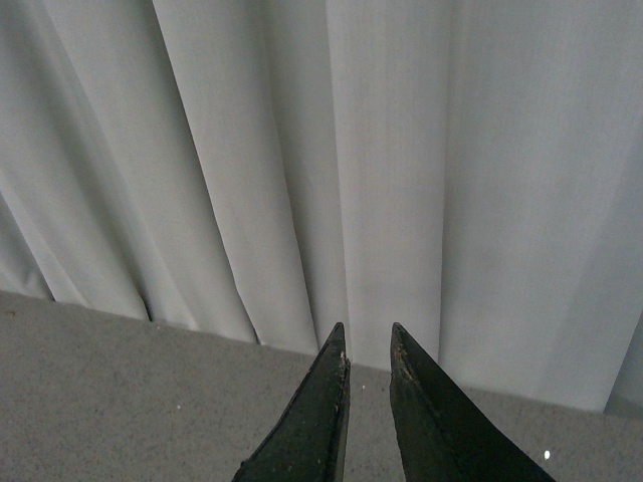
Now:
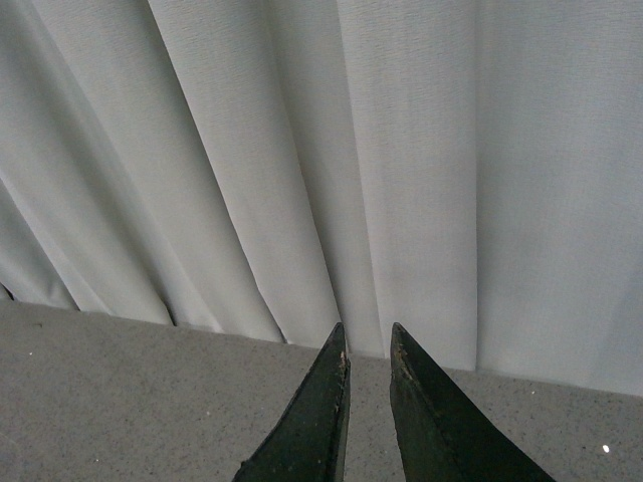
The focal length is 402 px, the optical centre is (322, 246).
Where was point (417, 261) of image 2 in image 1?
[387, 271]
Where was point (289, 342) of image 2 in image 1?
[263, 343]
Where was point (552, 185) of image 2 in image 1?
[510, 210]
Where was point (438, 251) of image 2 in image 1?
[406, 263]
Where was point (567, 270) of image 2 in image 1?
[521, 288]
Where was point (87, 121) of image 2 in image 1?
[84, 116]
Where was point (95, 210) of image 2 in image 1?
[83, 202]
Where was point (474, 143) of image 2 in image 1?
[443, 167]
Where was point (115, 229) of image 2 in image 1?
[100, 222]
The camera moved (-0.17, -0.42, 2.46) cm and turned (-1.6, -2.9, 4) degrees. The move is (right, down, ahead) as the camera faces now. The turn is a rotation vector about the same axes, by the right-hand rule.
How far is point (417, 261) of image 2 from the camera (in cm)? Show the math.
Same point in image 1: (387, 271)
Lens distortion: small
With the camera's turn undone = (387, 271) rotated by (1.6, 2.9, -4) degrees = (409, 255)
Disparity in x = 409 - 417 = -8 px, too small to triangulate
Depth by eye ≈ 33.7 cm
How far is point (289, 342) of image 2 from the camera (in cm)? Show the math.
Same point in image 1: (263, 343)
Lens distortion: small
With the camera's turn undone = (263, 343) rotated by (1.6, 2.9, -4) degrees = (290, 334)
Disparity in y = 334 - 342 = -8 px, too small to triangulate
Depth by eye ≈ 49.7 cm
